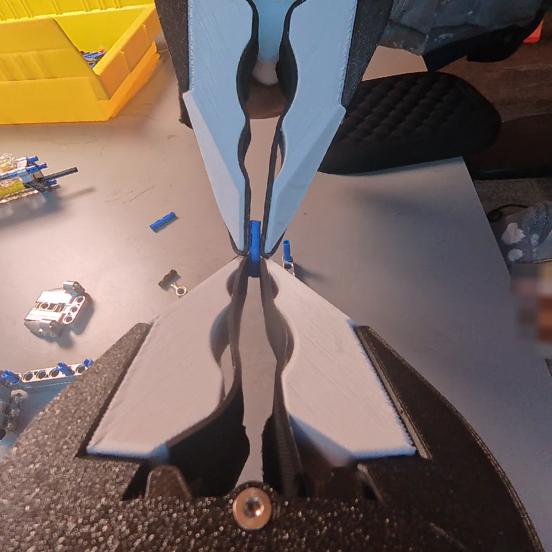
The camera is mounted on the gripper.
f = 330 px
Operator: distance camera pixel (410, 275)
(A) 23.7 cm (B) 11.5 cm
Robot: (A)
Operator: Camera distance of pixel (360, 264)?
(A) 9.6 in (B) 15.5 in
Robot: (A)
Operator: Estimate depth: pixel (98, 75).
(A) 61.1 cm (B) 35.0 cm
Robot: (B)
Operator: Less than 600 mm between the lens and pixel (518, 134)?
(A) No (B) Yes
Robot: (B)
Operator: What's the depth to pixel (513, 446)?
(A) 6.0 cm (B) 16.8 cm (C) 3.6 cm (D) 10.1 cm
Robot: (B)
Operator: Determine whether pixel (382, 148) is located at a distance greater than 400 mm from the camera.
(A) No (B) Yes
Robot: (A)
